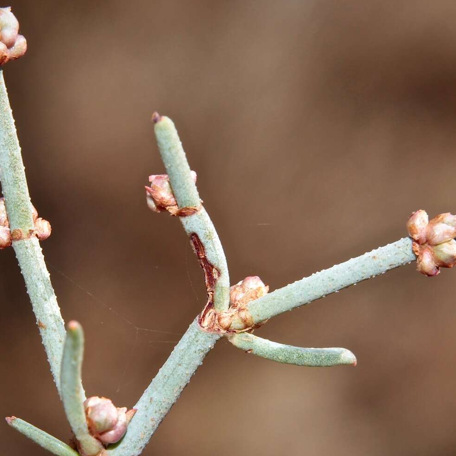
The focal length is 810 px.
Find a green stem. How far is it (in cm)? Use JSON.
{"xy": [196, 219], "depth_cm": 5.4}
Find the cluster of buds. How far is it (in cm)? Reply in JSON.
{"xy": [3, 225], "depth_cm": 6.0}
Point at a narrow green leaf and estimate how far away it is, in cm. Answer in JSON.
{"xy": [76, 389], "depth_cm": 5.0}
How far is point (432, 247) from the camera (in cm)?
5.5
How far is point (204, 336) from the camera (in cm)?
5.6
